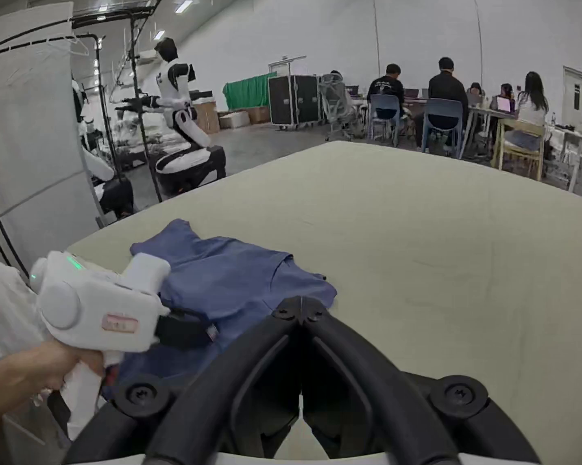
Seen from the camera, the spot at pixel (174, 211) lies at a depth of 663 millimeters.
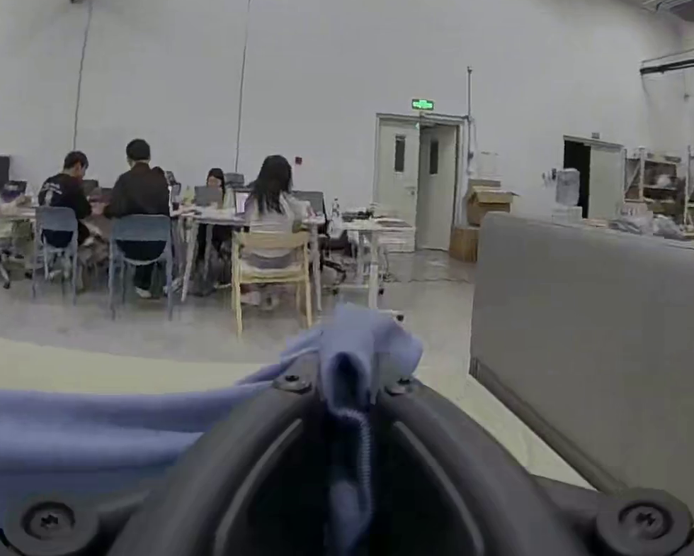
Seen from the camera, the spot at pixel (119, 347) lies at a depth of 2327 millimeters.
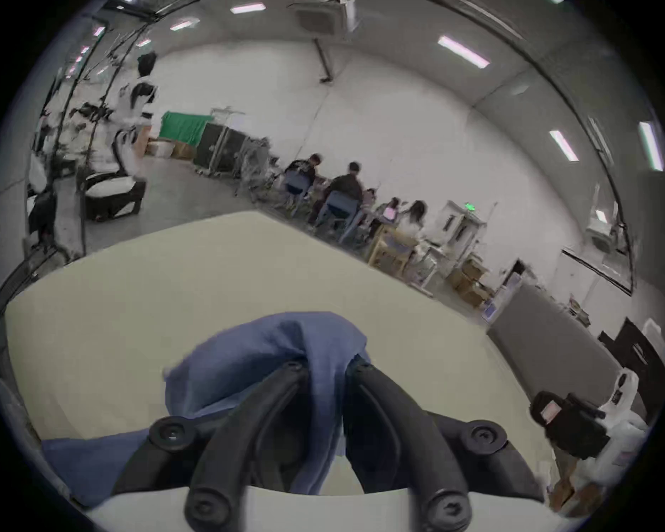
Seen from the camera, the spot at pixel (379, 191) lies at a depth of 5438 millimeters.
